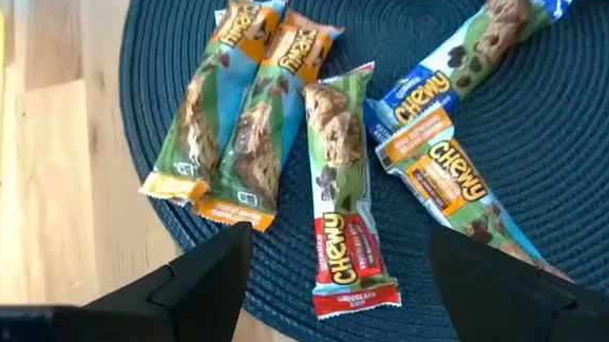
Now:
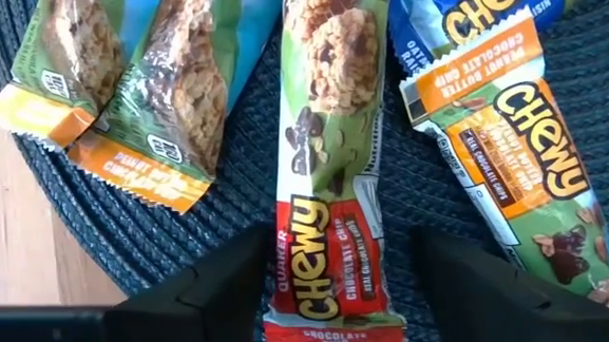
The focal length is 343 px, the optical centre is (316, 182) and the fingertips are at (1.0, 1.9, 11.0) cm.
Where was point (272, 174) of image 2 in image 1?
[307, 208]
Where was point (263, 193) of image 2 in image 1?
[302, 221]
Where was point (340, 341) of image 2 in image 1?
[360, 301]
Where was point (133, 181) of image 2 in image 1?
[231, 218]
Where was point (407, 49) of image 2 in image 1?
[376, 128]
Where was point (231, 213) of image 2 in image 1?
[284, 235]
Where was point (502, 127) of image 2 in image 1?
[434, 165]
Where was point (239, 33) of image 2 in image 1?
[283, 131]
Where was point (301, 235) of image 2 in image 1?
[330, 233]
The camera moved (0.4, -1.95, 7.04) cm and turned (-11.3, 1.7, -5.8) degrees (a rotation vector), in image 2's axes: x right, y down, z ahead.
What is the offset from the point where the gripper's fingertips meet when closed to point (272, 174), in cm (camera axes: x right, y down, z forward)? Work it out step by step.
In image 1: (307, 208)
Lens distortion: small
Corrected for the turn = (307, 208) rotated by (11.3, -1.7, 5.8) degrees = (298, 139)
Parallax in y = 139 - 174 = -35 px
Pixels from centre = 139 - 182 = -43 px
Depth = (focal length * move down - pixels from centre * move ahead) / parallax = (343 * (-1.95) - (-43) * 7.04) / (-35) = (-668.85 - (-302.72)) / (-35) = -366.13 / (-35) = 10.5 cm
Right of the camera = (x - centre x) * depth / focal length = (272 - 316) * 10.5 / 343 = -1.3 cm
Down from the camera = (y - centre y) * depth / focal length = (174 - 182) * 10.5 / 343 = -0.2 cm
Offset = (right, down, depth) - fingertips = (-1.3, -0.2, 10.5) - (1.0, 1.9, 11.0) = (-2.3, -2.1, -0.5) cm
Between the fingers? no
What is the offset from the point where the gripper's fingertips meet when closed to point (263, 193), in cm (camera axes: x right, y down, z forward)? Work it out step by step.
In image 1: (302, 221)
Lens distortion: small
Corrected for the turn = (302, 221) rotated by (11.3, -1.7, 5.8) degrees = (291, 151)
Parallax in y = 151 - 193 = -42 px
Pixels from centre = 151 - 182 = -31 px
Depth = (focal length * move down - pixels from centre * move ahead) / parallax = (343 * (-1.95) - (-31) * 7.04) / (-42) = (-668.85 - (-218.24)) / (-42) = -450.61 / (-42) = 10.7 cm
Right of the camera = (x - centre x) * depth / focal length = (263 - 316) * 10.7 / 343 = -1.7 cm
Down from the camera = (y - centre y) * depth / focal length = (193 - 182) * 10.7 / 343 = 0.3 cm
Offset = (right, down, depth) - fingertips = (-1.7, 0.3, 10.7) - (1.0, 1.9, 11.0) = (-2.7, -1.6, -0.3) cm
Between the fingers? maybe
